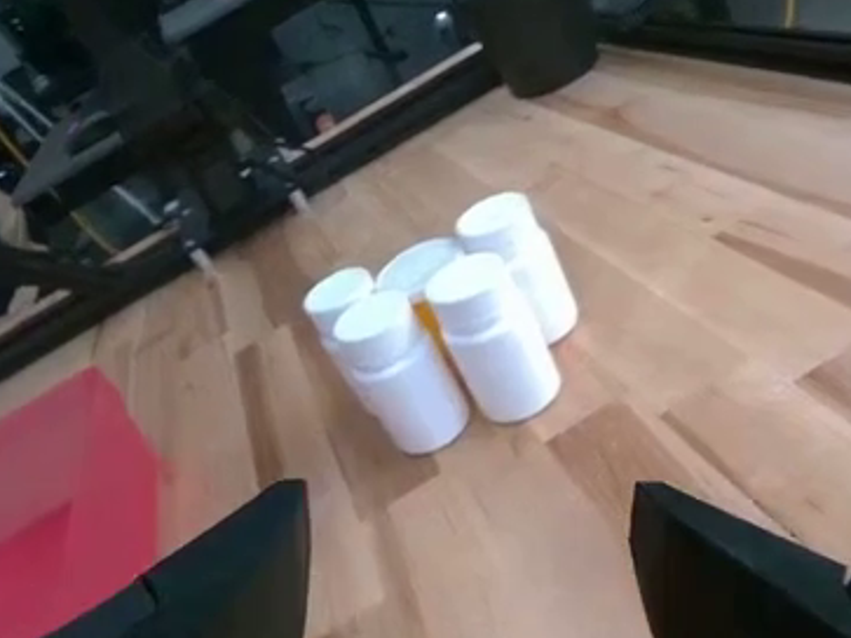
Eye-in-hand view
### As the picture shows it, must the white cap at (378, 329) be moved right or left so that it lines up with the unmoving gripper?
right

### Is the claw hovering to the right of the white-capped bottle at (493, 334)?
no

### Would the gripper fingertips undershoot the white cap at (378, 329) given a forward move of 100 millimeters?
yes

